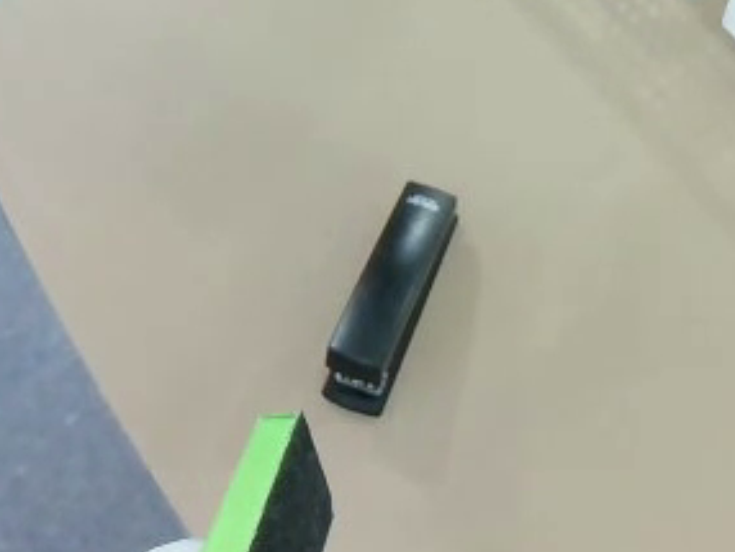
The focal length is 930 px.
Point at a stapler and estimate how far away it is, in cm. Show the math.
Pixel: (394, 299)
Edge pixels: (344, 407), (431, 185)
Apparent span = sqrt((431 - 344)**2 + (407 - 185)**2) = 238 px
Real span ~ 12.2 cm
Depth = focal length * real span / apparent span = 930 * 12.2 / 238 = 47.7 cm
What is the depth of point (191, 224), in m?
0.50
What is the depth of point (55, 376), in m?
1.33
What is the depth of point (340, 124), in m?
0.54
